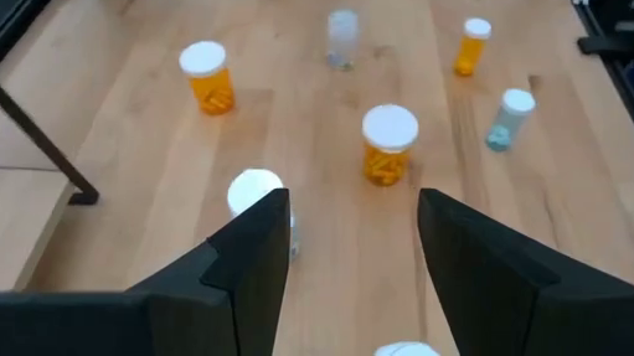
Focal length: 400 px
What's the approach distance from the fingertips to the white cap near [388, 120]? Ignoring sideways offset, the white cap near [388, 120] is ahead of the fingertips along the tool axis by 221 mm.
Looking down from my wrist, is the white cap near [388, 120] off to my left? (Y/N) N
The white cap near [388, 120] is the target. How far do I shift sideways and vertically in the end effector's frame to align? The in-plane displacement from the gripper axis to the white cap near [388, 120] amounts to 49 mm right and 46 mm down.
